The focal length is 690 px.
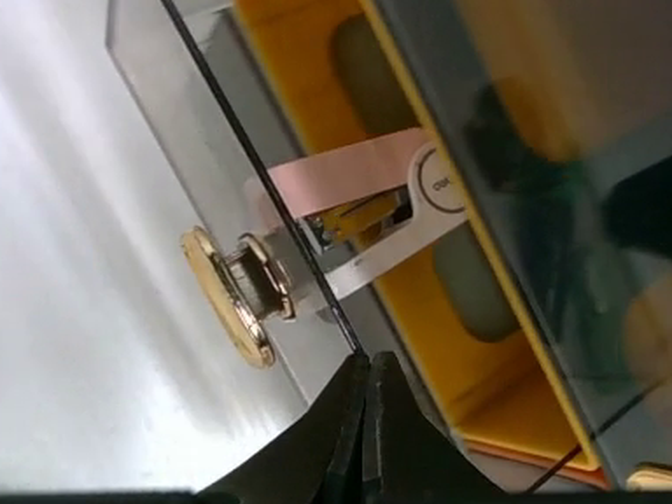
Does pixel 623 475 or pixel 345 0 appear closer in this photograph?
pixel 623 475

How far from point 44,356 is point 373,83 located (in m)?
0.158

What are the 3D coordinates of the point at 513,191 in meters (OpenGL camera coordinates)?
(0.038, 0.013, -0.146)

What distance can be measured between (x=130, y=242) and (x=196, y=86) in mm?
128

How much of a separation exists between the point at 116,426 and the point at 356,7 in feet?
0.584

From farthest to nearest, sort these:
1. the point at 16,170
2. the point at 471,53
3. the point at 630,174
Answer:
the point at 16,170 → the point at 471,53 → the point at 630,174

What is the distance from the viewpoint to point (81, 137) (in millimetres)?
280

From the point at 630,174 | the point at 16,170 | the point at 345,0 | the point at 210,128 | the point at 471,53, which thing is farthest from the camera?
the point at 16,170

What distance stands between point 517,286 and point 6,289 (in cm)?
19.4

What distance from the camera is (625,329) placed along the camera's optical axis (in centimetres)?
13.6

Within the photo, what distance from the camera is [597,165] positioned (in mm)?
123

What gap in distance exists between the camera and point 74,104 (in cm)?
28.1

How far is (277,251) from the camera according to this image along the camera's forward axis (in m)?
0.174

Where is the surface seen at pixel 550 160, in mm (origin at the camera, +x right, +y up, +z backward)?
(42, 18, -133)

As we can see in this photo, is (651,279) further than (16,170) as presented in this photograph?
No

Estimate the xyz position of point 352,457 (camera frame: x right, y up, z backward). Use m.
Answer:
(0.002, -0.026, -0.088)

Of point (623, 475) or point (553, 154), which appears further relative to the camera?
point (623, 475)

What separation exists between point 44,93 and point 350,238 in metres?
0.160

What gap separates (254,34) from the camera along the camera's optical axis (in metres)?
0.221

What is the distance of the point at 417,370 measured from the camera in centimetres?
22.9

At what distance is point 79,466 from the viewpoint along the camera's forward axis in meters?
0.265

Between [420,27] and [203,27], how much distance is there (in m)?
0.092

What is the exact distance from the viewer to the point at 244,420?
0.288 metres
